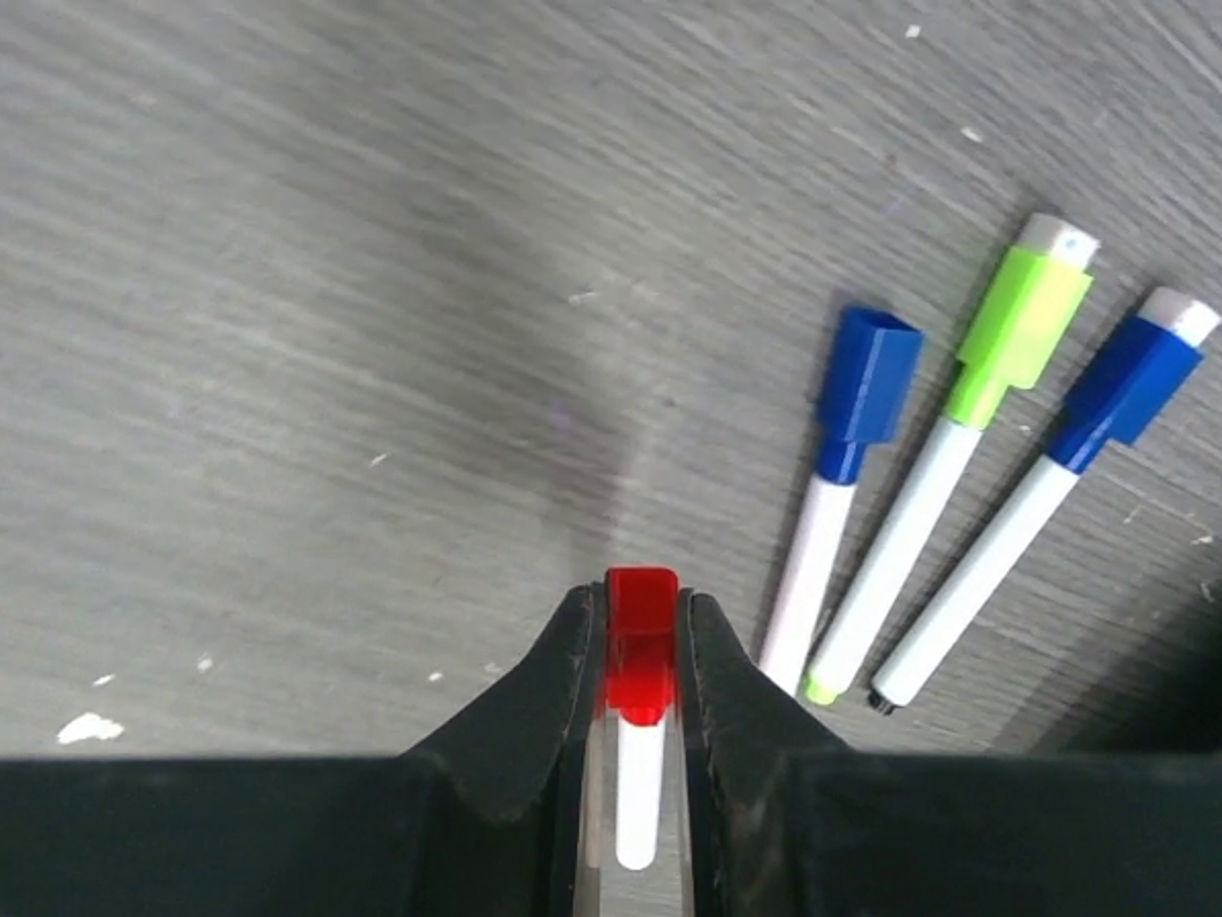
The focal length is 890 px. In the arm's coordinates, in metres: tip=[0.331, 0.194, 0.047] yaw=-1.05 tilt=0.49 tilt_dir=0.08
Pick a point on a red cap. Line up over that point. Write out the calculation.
Red cap: pixel (639, 584)
Spot straight below the gripper: (603, 523)
Offset right in the image ~ -0.001 m
Offset up in the image ~ 0.009 m (as if seen from straight overhead; perspective puts the point's pixel below the landing spot)
Image right, in the arm's axes = (cos(yaw), sin(yaw)) = (cos(-1.05), sin(-1.05)) = (0.498, -0.867)
Image up, in the arm's axes = (-sin(yaw), cos(yaw)) = (0.867, 0.498)
Move = offset right * image right + offset up * image up = -0.001 * (0.498, -0.867) + 0.009 * (0.867, 0.498) = (0.007, 0.005) m
Goal = tip + move = (0.331, 0.194) + (0.007, 0.005) = (0.338, 0.199) m
Distance to move = sqrt(0.007**2 + 0.005**2) = 0.009 m
Already lined up (within 0.02 m)? 0.009 < 0.02, so yes
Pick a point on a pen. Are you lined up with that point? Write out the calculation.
Pen: pixel (1147, 359)
Spot straight below the gripper: (603, 523)
Offset right in the image ~ 0.109 m
Offset up in the image ~ 0.031 m
Image right, in the arm's axes = (cos(yaw), sin(yaw)) = (cos(-1.05), sin(-1.05)) = (0.498, -0.867)
Image up, in the arm's axes = (-sin(yaw), cos(yaw)) = (0.867, 0.498)
Move = offset right * image right + offset up * image up = 0.109 * (0.498, -0.867) + 0.031 * (0.867, 0.498) = (0.081, -0.079) m
Goal = tip + move = (0.331, 0.194) + (0.081, -0.079) = (0.412, 0.115) m
Distance to move = sqrt(0.081**2 + (-0.079)**2) = 0.113 m
Lined up (within 0.02 m)? 0.113 >= 0.02, so no
